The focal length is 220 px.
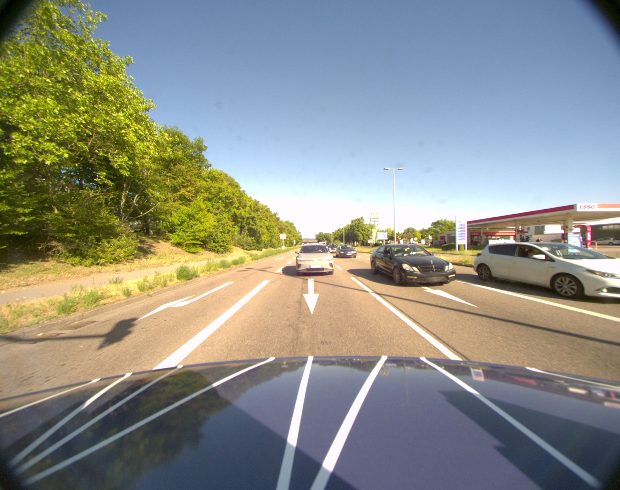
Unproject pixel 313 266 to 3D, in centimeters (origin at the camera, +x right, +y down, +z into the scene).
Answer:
(12, 96, 1090)

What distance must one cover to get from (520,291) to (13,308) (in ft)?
46.5

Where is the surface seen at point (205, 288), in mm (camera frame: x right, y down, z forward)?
(-4364, 1703, 8993)

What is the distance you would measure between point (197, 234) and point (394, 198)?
21661mm

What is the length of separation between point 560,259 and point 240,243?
114 ft

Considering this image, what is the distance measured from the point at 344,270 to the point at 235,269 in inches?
302

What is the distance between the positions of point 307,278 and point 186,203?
61.6 feet

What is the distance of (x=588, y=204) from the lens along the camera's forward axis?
28543 millimetres

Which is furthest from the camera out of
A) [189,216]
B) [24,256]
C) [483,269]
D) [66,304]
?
[189,216]

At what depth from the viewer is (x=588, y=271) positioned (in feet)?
17.4

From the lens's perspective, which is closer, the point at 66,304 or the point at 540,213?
the point at 66,304

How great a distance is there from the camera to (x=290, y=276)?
11.6m

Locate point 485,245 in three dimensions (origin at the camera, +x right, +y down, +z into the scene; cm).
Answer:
(3781, -45, 4714)

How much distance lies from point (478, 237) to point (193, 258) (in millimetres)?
67443

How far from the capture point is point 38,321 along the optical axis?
4.71 m

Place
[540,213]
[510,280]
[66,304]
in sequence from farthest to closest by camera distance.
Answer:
[540,213] → [510,280] → [66,304]

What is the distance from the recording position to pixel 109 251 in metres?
11.8

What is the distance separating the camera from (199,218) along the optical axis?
2160cm

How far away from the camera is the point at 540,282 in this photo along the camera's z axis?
615cm

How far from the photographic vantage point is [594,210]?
28608 mm

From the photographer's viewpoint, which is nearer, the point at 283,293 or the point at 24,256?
the point at 283,293

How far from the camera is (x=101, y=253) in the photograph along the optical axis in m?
11.5
